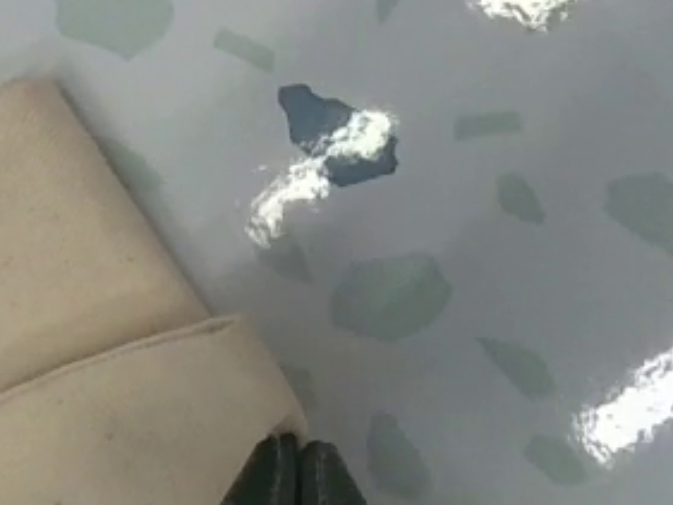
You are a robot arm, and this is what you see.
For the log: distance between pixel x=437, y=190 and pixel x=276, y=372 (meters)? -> 0.04 meters
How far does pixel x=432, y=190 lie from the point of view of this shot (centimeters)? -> 16 centimeters
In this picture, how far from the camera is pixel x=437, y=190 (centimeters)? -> 16 centimeters
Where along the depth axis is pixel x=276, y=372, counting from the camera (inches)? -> 6 inches
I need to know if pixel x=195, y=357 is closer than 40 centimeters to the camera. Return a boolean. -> true
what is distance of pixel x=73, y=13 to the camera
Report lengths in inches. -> 6 inches
